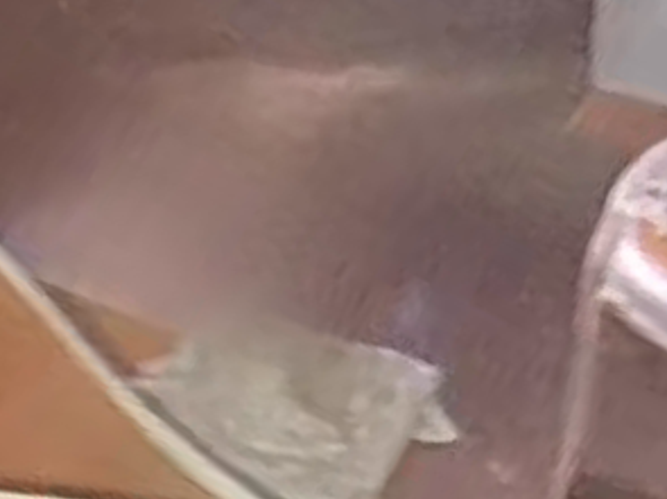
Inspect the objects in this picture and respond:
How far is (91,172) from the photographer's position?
240.7 cm

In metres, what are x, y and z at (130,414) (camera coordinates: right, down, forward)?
(-0.104, 0.085, 0.802)

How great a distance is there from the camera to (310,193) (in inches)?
84.29

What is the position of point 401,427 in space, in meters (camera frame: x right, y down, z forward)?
(0.034, 0.090, 0.778)

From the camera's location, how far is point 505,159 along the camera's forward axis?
211.2 centimetres

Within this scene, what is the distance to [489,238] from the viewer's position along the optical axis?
2104 millimetres

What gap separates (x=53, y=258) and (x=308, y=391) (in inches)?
66.55

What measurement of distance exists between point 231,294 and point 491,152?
44.5cm

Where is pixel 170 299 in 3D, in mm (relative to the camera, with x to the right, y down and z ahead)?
(-241, 75, 2322)

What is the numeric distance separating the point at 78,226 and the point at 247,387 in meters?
1.70

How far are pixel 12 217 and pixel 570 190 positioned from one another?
885 mm

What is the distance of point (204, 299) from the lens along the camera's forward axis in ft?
7.50

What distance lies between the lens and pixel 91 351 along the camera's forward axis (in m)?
0.83

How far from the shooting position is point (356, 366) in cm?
79.0

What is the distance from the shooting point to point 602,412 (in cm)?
176.8

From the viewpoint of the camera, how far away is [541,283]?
2097 mm

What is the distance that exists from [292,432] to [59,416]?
126 millimetres

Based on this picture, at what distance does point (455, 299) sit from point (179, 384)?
1322 mm
